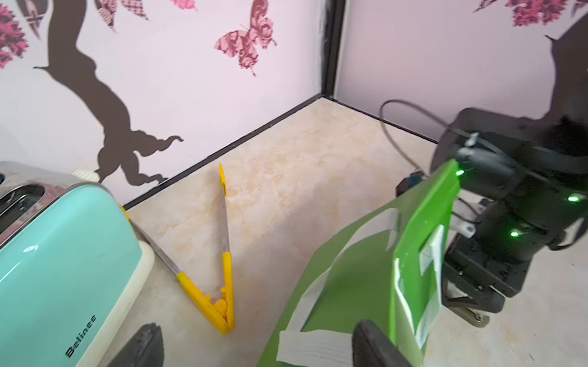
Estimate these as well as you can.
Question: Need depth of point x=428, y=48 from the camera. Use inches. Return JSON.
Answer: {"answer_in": 29.8}

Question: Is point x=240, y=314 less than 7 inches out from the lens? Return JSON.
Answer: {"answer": false}

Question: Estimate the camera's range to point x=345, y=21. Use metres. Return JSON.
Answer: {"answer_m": 0.855}

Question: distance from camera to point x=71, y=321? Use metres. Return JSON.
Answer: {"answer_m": 0.309}

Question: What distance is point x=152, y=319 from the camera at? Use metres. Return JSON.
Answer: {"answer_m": 0.403}

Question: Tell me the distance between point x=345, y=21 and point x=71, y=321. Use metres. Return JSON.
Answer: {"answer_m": 0.875}

